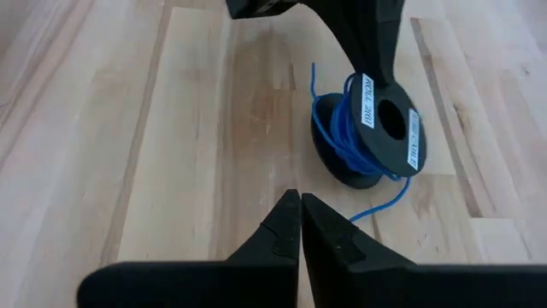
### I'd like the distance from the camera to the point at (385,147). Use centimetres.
Approximately 16.0 cm.

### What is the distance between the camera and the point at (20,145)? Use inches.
Approximately 6.8 in.

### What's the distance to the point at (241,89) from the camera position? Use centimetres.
Approximately 21.0 cm.

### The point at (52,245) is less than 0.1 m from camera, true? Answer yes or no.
No.

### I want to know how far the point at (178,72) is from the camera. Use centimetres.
Approximately 21.0 cm.

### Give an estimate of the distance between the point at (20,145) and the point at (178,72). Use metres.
Approximately 0.111 m.

